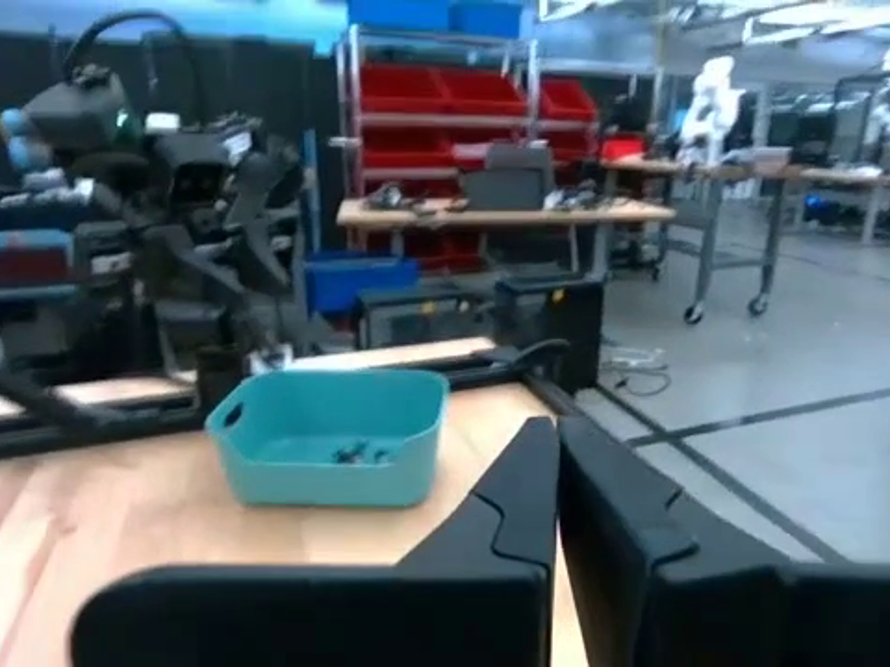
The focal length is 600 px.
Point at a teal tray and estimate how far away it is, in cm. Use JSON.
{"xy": [327, 434], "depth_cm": 64.1}
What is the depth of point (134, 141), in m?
0.471
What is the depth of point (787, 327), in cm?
400.2
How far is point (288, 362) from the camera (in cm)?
69.3
